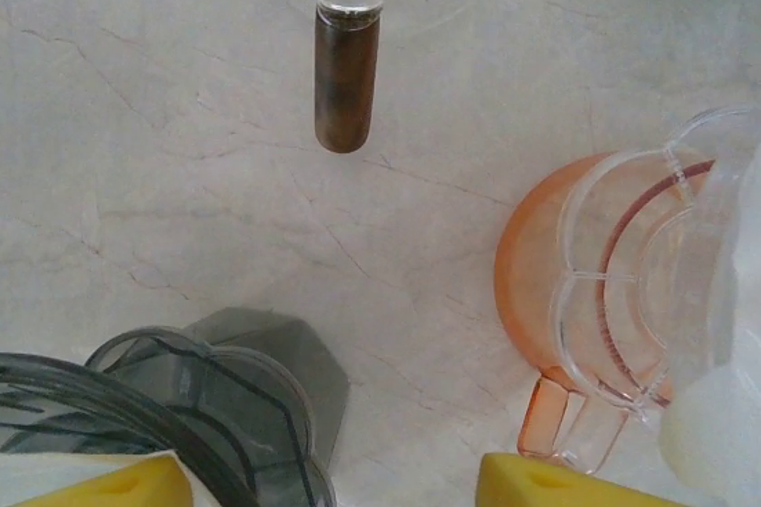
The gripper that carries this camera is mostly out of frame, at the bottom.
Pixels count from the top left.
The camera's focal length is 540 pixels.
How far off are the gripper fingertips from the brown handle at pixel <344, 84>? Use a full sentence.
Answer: The separation between the fingertips and the brown handle at pixel <344, 84> measures 136mm.
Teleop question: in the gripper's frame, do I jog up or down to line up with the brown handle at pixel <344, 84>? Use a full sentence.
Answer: In the gripper's own frame, the vertical direction toward the brown handle at pixel <344, 84> is up.
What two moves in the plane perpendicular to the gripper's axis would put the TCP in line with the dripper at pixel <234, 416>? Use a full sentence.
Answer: Aligning the claw with the dripper at pixel <234, 416> in gripper coordinates takes 28mm left and 35mm down.
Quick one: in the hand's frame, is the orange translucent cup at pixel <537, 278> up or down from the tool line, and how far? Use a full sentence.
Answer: The up/down move of the end effector in its own frame that lines it up with the orange translucent cup at pixel <537, 278> is 30mm down.
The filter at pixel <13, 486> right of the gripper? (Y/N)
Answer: N
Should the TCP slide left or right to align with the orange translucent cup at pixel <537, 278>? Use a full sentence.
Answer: Horizontally, the orange translucent cup at pixel <537, 278> is offset from the gripper to the right.
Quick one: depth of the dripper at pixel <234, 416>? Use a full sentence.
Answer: Looking through the camera, the dripper at pixel <234, 416> is about 160mm away.
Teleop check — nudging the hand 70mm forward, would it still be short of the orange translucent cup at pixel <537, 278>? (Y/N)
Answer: Y
